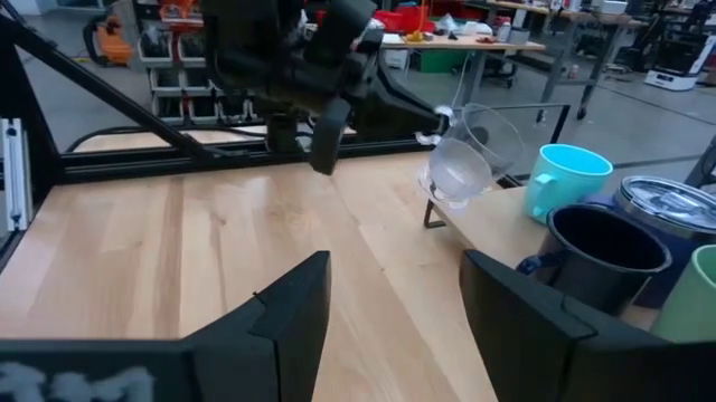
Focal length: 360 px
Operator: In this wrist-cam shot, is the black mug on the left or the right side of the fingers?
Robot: right
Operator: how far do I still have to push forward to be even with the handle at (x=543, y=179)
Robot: approx. 31.9 centimeters
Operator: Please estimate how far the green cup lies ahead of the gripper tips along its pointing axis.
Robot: approx. 10.8 centimeters
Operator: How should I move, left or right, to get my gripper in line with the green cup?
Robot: right
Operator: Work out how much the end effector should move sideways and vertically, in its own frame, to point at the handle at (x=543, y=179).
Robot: right: 21.0 centimeters; down: 7.1 centimeters
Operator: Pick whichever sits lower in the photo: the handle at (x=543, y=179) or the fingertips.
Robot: the fingertips
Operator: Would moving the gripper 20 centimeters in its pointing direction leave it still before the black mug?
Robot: no
